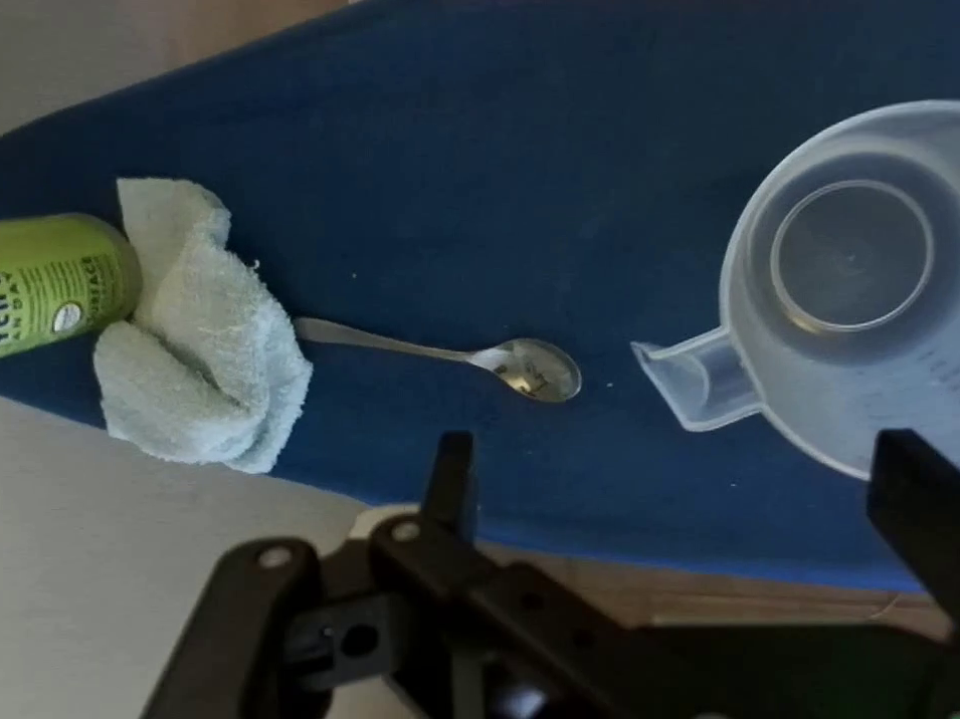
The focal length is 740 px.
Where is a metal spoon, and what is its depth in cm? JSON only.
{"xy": [534, 371], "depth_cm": 39.7}
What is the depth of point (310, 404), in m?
0.45
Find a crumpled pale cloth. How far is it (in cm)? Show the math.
Location: (203, 369)
Opposite edges: (188, 463), (224, 206)
Span in pixels = sqrt((224 - 188)**2 + (463 - 206)**2) = 260 px
Real span ~ 14.8 cm
Distance from the camera = focal length * real span / span in pixels = 740 * 14.8 / 260 = 42.1 cm
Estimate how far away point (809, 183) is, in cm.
34.6
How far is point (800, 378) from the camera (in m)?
0.33
